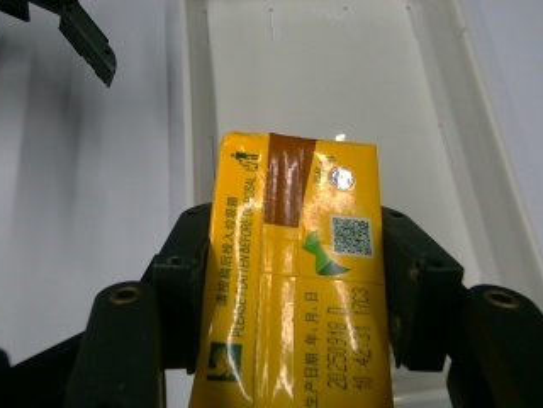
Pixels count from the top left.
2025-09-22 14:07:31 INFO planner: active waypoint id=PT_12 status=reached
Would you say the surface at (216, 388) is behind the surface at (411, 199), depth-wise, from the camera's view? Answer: no
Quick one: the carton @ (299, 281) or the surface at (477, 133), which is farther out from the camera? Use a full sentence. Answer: Measured from the camera, the farther of the surface at (477, 133) and the carton @ (299, 281) is the surface at (477, 133).
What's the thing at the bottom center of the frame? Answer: It's a yellow drink carton with printed text and a QR code.
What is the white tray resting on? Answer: a white surface
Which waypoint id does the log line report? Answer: The log reports waypoint id PT_12.
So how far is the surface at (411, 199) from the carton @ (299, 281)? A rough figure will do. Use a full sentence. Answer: The carton @ (299, 281) lies at a distance from the surface at (411, 199) of about 211 mm.
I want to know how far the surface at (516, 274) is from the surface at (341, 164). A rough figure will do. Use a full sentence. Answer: Going straight from the surface at (516, 274) to the surface at (341, 164) covers 204 mm.
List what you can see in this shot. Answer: yellow carton, black gripper fingers, white tray, white surface, black part at top left
